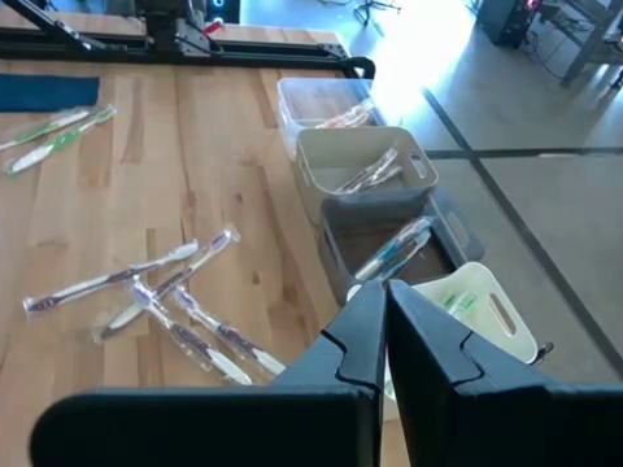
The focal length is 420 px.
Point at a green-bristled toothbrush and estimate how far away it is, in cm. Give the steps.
Pixel: (22, 162)
Edge pixels: (5, 172), (115, 110)
Size in the image = √((115 − 5)² + (172 − 110)²) = 126 px
Physical size ≈ 18.5 cm
Distance from the camera = focal length × physical size ÷ size in the image = 420 × 18.5 ÷ 126 = 61.7 cm
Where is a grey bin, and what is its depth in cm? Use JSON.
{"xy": [362, 218], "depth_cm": 60.2}
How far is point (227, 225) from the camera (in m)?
0.588
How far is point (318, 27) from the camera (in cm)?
300.4
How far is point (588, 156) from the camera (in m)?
2.600
